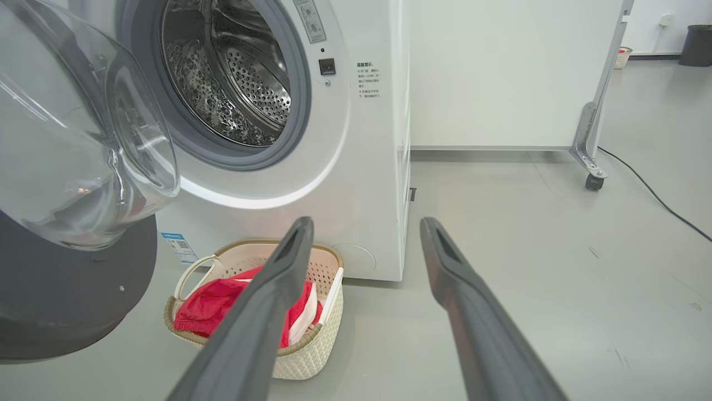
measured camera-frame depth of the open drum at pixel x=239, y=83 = 30.1 in.
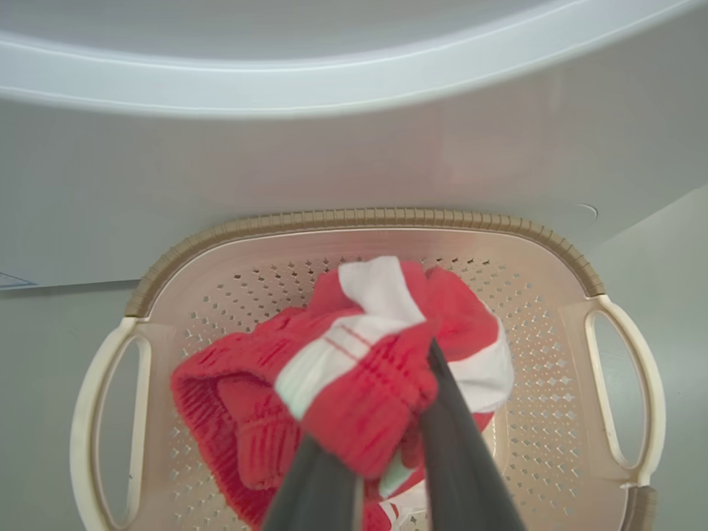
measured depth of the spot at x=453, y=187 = 8.4 in.
